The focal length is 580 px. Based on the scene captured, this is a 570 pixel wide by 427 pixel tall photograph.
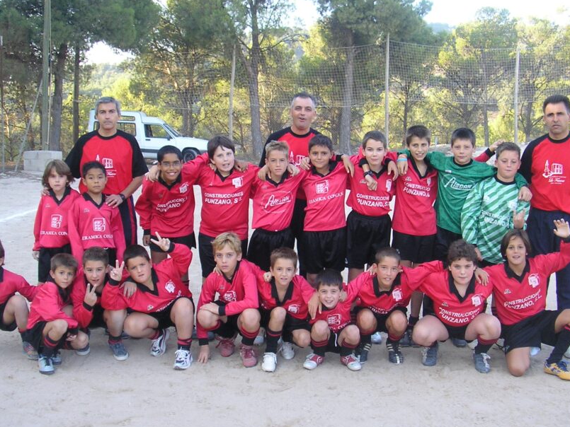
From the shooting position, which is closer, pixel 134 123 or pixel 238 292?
pixel 238 292

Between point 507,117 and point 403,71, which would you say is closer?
point 403,71

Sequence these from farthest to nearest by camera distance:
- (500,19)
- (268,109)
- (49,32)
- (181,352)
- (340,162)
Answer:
(500,19) > (268,109) > (49,32) > (340,162) > (181,352)

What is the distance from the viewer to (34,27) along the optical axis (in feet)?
62.1

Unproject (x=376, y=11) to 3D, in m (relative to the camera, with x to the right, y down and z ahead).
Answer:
(3.16, -6.99, 20.11)

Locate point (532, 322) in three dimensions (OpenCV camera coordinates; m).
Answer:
(1.65, 0.72, 3.91)

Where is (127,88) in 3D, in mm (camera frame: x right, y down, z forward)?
(-7269, -5786, 26772)

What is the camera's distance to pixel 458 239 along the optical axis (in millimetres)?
4412

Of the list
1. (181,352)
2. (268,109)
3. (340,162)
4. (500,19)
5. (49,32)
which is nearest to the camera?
(181,352)

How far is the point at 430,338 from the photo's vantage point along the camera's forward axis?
385cm

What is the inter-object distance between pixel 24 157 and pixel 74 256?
45.9ft

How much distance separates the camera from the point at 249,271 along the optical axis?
401 cm

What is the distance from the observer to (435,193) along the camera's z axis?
179 inches

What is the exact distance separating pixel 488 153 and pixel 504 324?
4.85 ft

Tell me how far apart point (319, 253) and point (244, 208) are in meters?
0.68

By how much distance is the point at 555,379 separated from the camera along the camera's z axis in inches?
143

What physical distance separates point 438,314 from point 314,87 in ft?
57.7

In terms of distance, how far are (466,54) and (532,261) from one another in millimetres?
17953

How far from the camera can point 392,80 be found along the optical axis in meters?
19.7

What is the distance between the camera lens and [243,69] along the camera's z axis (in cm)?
2070

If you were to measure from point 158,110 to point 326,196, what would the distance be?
66.9 ft

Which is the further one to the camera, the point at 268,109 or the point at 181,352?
the point at 268,109

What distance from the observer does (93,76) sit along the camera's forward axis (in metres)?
24.8
